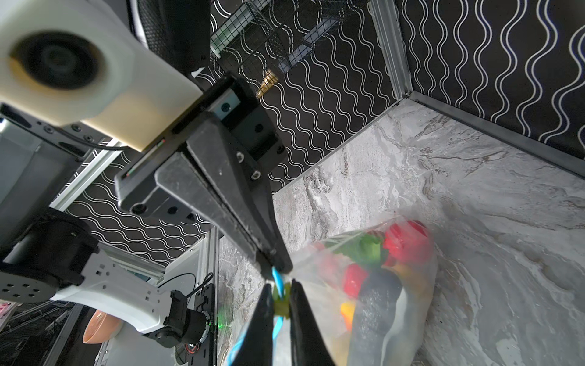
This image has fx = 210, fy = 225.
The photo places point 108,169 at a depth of 54.8 centimeters.
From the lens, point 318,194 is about 55.1 centimeters away.
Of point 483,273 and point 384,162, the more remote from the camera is point 384,162.
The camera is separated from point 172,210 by 14.2 centimeters.
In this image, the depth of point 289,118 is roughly 58.8 centimeters.
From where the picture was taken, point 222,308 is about 52.6 centimeters away.
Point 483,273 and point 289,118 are 49.1 centimeters apart.
